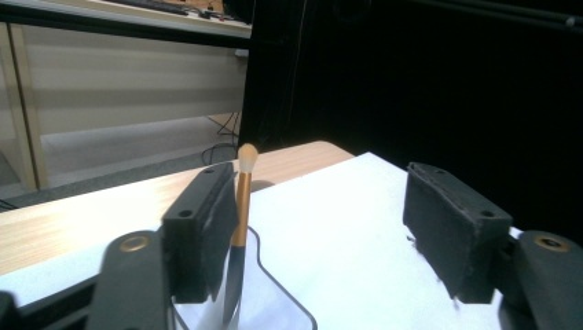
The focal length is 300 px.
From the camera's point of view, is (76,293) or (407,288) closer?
(76,293)

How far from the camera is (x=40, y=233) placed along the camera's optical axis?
26.0 centimetres

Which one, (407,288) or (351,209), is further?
(351,209)

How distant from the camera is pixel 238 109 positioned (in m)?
1.80

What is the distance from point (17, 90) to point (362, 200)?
1.22m

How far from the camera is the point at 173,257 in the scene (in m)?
0.07

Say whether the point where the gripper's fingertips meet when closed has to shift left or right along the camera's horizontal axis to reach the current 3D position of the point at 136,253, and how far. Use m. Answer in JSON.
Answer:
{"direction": "left", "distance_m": 0.043}

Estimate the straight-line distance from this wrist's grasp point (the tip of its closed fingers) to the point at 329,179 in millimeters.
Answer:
327

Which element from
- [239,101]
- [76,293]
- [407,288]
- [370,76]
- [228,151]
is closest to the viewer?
[76,293]

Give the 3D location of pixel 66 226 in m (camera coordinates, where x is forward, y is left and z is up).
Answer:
(0.274, 0.208, -0.057)

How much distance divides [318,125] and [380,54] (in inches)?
18.00

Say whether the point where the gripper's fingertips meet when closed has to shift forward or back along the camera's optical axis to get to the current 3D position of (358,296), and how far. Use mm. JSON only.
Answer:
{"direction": "forward", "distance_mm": 147}

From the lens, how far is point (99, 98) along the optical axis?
1206 millimetres

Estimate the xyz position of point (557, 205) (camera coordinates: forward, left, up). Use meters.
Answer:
(0.908, -0.820, -0.127)

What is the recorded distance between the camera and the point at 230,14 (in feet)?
5.91

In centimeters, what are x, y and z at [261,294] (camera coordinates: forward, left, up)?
(23.6, 2.3, -10.4)

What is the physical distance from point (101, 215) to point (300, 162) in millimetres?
299

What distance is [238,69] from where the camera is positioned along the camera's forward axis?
5.414 feet

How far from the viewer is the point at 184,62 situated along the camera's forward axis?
140.3 centimetres

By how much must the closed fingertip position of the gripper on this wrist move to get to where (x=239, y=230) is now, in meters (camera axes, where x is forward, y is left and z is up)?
(0.014, 0.032, -0.021)

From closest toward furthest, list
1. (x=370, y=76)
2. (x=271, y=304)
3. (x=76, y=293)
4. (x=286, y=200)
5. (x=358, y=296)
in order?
(x=76, y=293) < (x=271, y=304) < (x=358, y=296) < (x=286, y=200) < (x=370, y=76)

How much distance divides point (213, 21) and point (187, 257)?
5.176 ft

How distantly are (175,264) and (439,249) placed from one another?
0.07m

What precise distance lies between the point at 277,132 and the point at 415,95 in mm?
660

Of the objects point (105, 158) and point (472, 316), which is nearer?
point (472, 316)

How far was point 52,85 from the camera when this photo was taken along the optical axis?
1.07 meters

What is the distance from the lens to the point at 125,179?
56.47 inches
